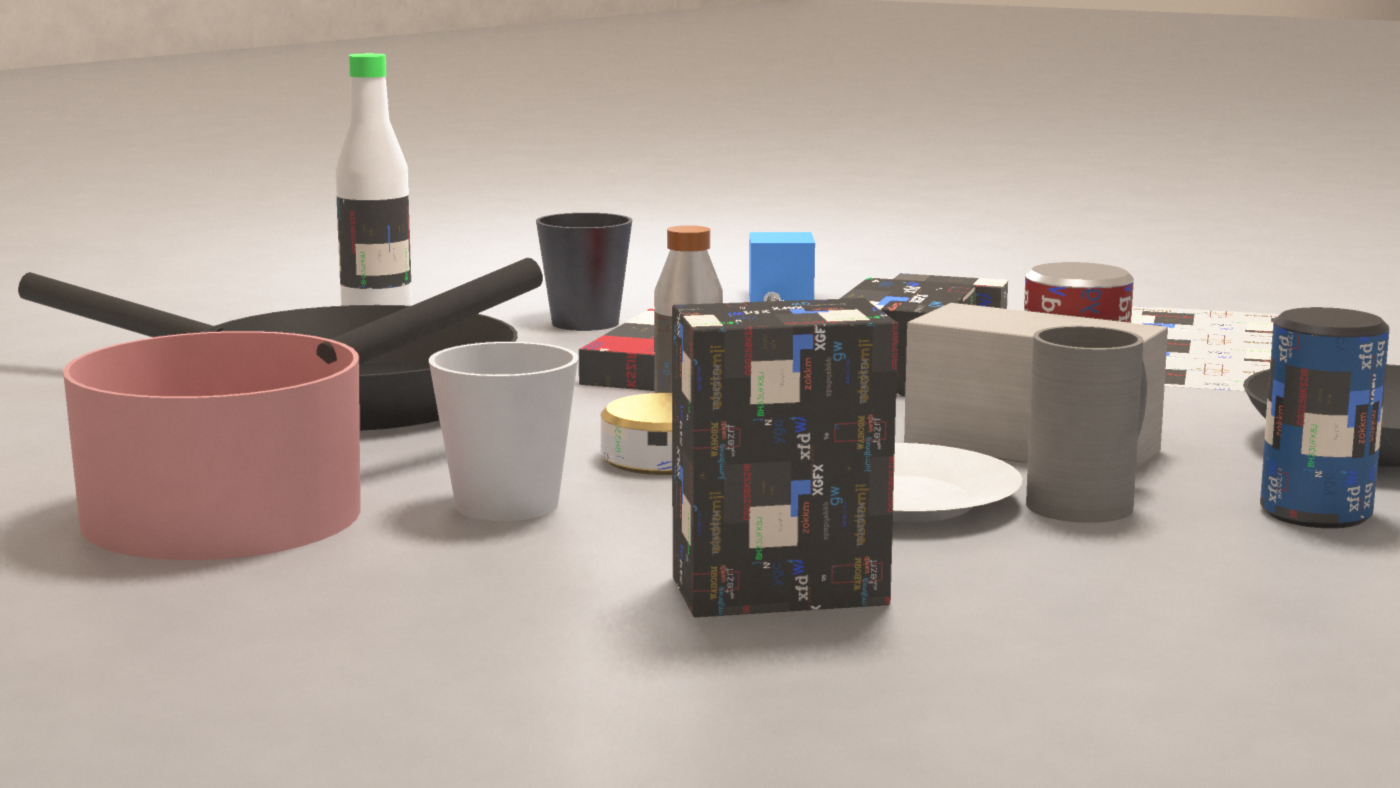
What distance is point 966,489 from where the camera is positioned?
1.259 m

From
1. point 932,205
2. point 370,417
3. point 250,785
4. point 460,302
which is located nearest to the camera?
point 250,785

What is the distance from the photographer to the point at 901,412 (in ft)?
4.786

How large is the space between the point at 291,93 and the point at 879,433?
9.048 feet

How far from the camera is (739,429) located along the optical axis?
3.381 feet

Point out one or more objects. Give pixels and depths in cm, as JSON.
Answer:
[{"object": "cube", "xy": [781, 265], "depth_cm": 181.4}, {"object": "bottle", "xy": [372, 196], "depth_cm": 167.1}]

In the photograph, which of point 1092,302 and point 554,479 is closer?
point 554,479

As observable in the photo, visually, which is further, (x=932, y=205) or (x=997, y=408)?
(x=932, y=205)

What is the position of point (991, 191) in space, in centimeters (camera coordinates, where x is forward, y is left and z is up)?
(249.7, -36.0, 25.0)

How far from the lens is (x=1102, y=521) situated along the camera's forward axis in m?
1.210

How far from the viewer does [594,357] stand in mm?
1526

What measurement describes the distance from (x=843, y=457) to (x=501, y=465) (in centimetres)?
24.4

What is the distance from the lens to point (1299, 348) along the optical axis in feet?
3.870

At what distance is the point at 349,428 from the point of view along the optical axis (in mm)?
1187

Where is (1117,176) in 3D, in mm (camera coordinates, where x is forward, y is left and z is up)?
(2627, -543, 283)

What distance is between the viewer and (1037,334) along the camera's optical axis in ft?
4.007

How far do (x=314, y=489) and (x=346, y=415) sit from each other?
0.049 metres

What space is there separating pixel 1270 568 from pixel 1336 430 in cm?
10.6
